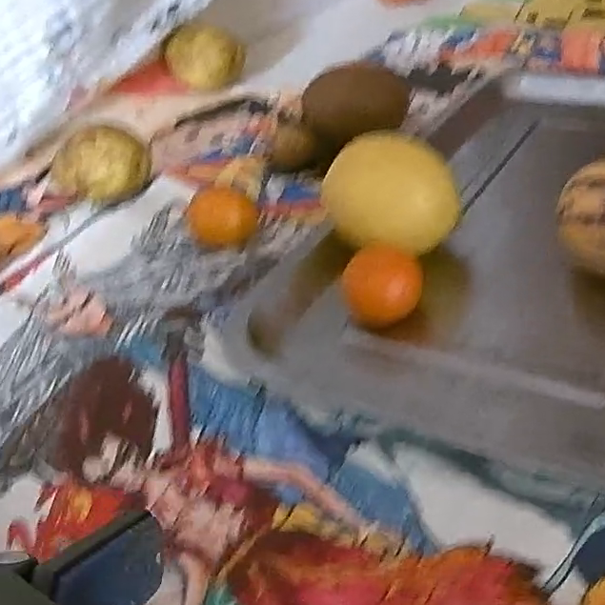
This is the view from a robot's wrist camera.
the orange at pixel column 382, row 279 broader than 70 millimeters
Reply YES or NO. NO.
Could you tell me how far apart the orange at pixel column 382, row 279 and the metal tray at pixel column 525, row 361 really are? In millimetres, please. Number only. 66
